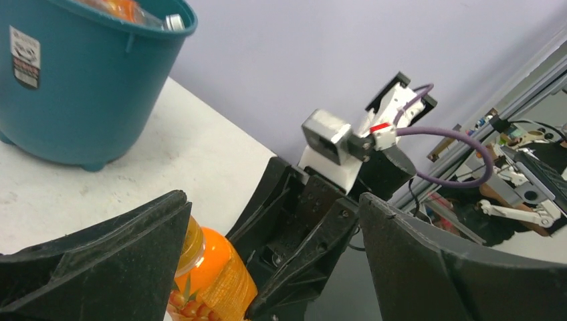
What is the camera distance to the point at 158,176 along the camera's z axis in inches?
21.24

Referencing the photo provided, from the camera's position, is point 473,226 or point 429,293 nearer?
point 429,293

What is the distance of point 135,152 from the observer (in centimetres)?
54.8

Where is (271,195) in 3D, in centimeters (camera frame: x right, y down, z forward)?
(-1.0, 3.0, 28.0)

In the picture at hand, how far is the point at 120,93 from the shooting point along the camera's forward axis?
0.375 m

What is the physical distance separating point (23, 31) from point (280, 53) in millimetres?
545

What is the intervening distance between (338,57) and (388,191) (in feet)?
1.670

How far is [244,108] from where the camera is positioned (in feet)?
2.764

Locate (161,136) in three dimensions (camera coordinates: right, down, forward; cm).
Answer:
(-25.7, -5.8, 61.7)

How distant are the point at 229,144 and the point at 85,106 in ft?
1.258

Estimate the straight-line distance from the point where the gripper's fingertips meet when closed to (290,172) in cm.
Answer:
13.8

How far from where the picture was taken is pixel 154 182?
0.526 meters

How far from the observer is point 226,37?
0.766m

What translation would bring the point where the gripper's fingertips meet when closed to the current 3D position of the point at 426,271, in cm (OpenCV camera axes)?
(4.4, 1.2, -7.1)

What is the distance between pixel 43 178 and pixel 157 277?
17.01 inches

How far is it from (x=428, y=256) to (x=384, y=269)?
0.037 metres

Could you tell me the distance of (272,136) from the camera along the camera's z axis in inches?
33.87

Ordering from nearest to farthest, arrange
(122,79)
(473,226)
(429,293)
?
(429,293) → (122,79) → (473,226)

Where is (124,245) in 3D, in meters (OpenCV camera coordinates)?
(-0.049, 0.025, 0.089)

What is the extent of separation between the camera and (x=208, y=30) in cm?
76.9

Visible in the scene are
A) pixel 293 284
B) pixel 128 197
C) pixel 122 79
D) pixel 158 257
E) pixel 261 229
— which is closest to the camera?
pixel 158 257

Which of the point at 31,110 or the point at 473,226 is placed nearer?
the point at 31,110

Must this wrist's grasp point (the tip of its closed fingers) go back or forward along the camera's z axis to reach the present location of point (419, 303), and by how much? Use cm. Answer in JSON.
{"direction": "back", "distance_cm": 6.8}

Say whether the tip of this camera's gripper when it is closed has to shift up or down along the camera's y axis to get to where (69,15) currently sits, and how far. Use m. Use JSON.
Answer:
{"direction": "up", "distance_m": 0.166}

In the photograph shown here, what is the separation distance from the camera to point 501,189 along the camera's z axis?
2.301 feet

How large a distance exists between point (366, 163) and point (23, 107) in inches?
16.72

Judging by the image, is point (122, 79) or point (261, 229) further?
point (122, 79)
